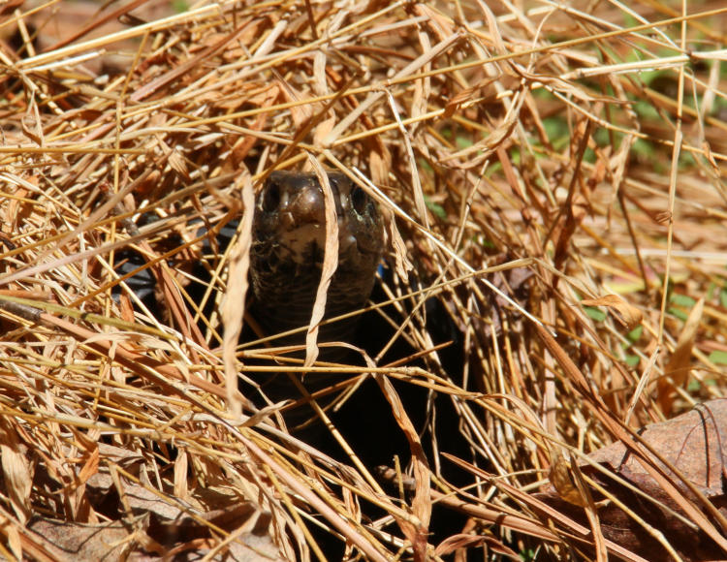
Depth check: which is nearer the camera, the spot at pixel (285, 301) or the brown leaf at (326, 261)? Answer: The brown leaf at (326, 261).
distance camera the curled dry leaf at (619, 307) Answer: Roughly 20.4 centimetres.
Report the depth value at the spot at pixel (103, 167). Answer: Roughly 24.3 centimetres.
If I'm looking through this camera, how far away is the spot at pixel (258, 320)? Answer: Roughly 25.9 centimetres.
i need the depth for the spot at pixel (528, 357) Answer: Roughly 24.7 centimetres.
